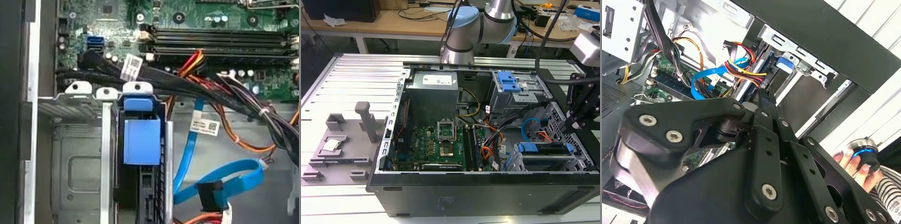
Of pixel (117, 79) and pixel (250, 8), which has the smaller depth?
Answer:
Pixel (117, 79) sits closer.
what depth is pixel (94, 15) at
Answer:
The camera is 35.2 cm from pixel (94, 15).
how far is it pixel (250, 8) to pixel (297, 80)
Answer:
That's roughly 8.6 cm.
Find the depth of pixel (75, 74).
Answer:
30.0 cm, roughly.
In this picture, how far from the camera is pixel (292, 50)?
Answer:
I'd say 34.6 cm.
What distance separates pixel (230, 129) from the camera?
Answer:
33.7 cm from the camera.
